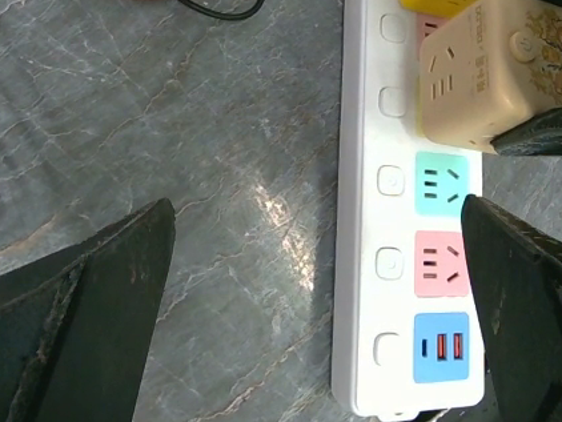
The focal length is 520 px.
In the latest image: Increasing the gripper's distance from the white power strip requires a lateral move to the left.
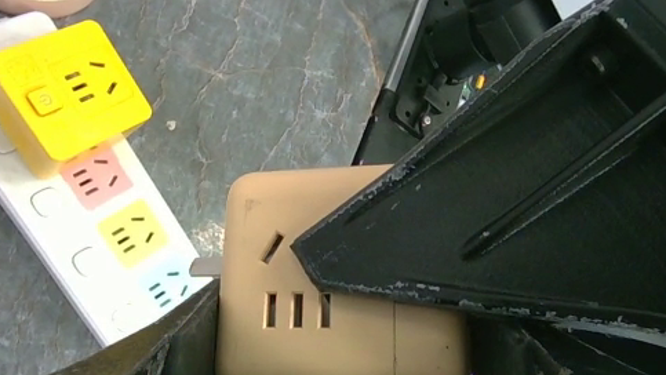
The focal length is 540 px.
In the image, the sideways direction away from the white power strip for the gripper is right.
